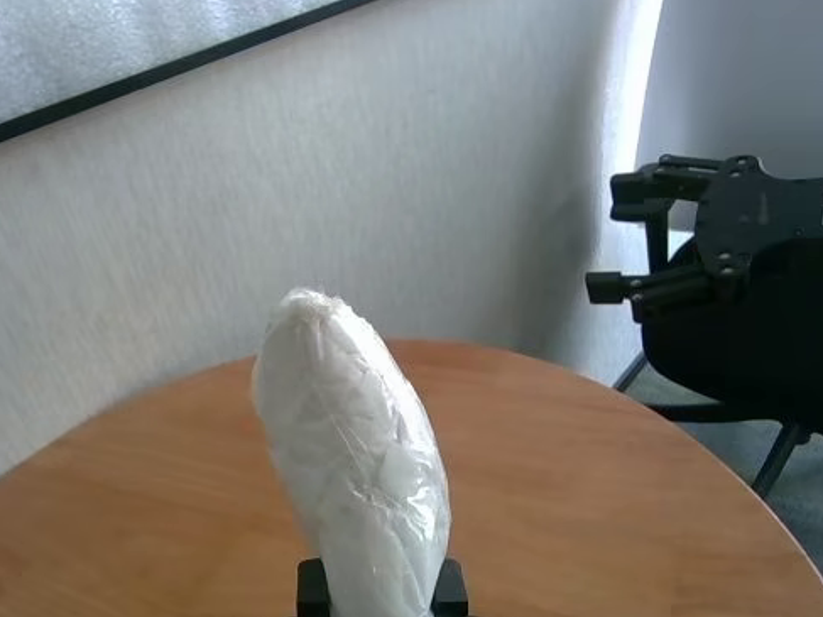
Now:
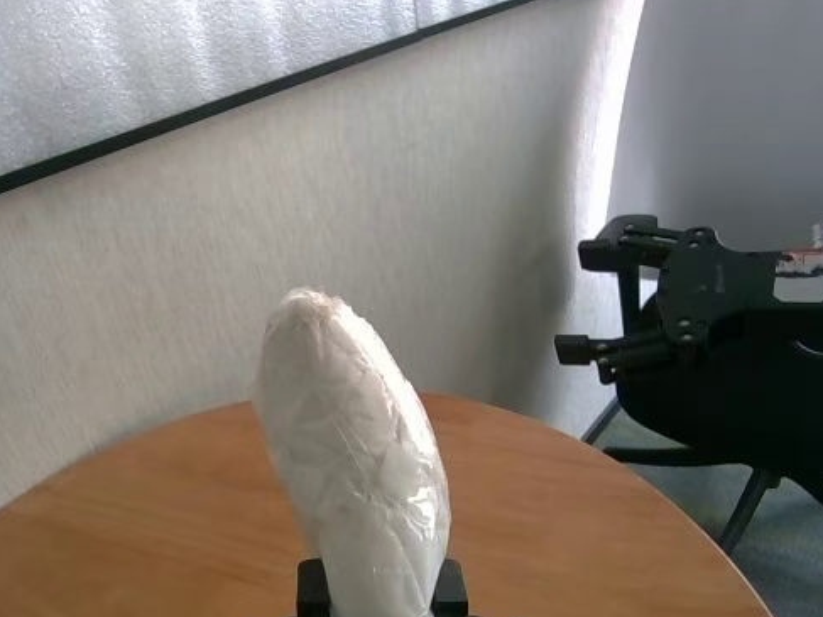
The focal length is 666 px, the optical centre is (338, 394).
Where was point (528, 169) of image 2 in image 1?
[553, 116]
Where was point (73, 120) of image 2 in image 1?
[83, 61]
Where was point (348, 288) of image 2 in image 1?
[367, 242]
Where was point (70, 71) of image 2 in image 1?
[78, 9]
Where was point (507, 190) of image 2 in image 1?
[531, 137]
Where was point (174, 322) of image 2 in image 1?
[191, 273]
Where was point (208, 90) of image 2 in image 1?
[221, 29]
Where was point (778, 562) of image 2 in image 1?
[805, 519]
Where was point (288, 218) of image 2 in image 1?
[305, 167]
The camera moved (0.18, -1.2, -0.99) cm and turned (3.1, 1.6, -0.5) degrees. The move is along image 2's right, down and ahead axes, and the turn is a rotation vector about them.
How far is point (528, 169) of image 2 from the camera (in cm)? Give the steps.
In image 1: (553, 116)
Lens distortion: small
Corrected for the turn = (553, 116) rotated by (-3.1, -1.6, 0.5) degrees = (531, 161)
Shift in y = 161 - 169 = -8 px, too small to triangulate
Depth ≈ 109.3 cm
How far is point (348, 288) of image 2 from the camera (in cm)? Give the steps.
In image 1: (367, 242)
Lens distortion: small
Corrected for the turn = (367, 242) rotated by (-3.1, -1.6, 0.5) degrees = (349, 280)
Shift in y = 280 - 288 = -8 px, too small to triangulate
Depth ≈ 83.1 cm
